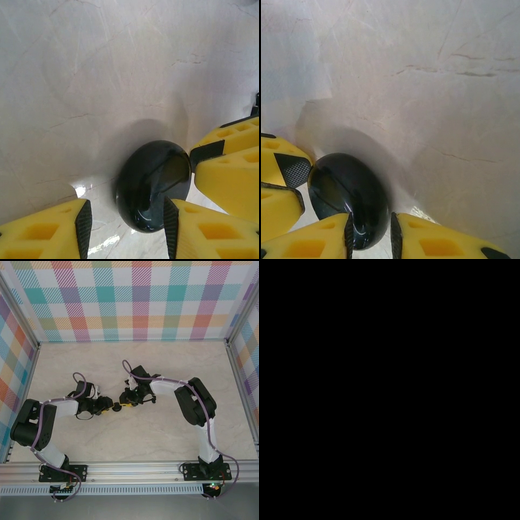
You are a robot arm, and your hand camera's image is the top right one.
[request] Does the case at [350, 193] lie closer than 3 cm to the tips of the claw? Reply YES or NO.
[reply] YES
